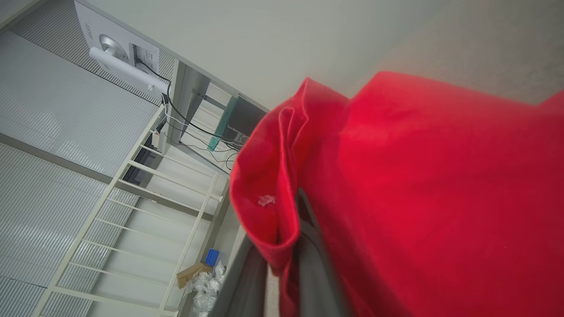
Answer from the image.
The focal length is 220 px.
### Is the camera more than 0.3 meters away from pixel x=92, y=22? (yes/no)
Yes

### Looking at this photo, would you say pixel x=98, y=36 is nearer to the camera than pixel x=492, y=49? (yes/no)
No

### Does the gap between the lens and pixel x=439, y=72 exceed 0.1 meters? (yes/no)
Yes

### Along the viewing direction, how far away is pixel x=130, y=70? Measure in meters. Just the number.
0.937

